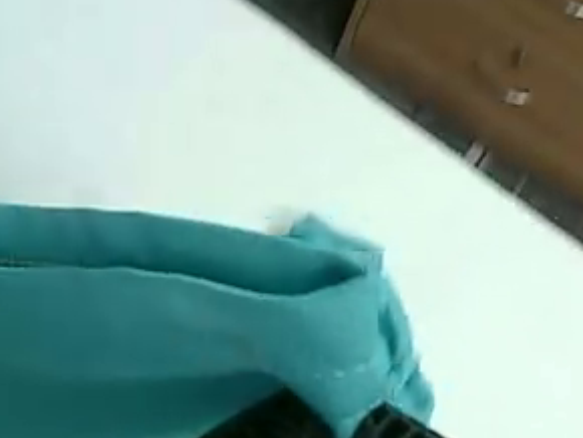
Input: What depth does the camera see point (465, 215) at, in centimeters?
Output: 48.1cm
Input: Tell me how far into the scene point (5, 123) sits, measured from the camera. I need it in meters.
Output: 0.449m
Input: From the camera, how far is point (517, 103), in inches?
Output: 57.9in
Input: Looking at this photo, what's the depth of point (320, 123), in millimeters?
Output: 492mm
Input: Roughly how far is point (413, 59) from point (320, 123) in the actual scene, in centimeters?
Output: 109.9cm
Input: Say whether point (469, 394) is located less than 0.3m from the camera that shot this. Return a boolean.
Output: false
